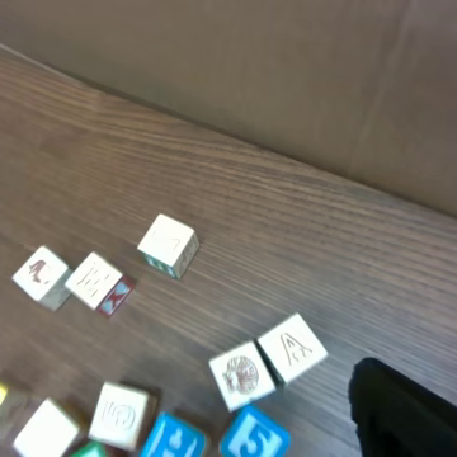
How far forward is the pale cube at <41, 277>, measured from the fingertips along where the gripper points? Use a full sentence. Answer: The fingertips would draw even with the pale cube at <41, 277> after a forward move of 178 mm.
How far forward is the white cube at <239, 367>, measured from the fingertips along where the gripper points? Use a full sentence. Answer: The fingertips would draw even with the white cube at <239, 367> after a forward move of 115 mm.
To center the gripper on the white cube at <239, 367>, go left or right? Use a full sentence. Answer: To grasp the white cube at <239, 367>, the jaws have to slide right.
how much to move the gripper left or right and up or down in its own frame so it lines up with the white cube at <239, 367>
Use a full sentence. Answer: Aligning the claw with the white cube at <239, 367> in the gripper's own frame takes 33 mm right and 105 mm down.
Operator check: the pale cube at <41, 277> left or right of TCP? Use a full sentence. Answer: With the gripper as reference, the pale cube at <41, 277> sits to the left.
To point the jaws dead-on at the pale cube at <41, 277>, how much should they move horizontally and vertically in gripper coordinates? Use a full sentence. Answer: The alignment correction needed for the pale cube at <41, 277> in gripper coordinates is 101 mm left and 82 mm down.
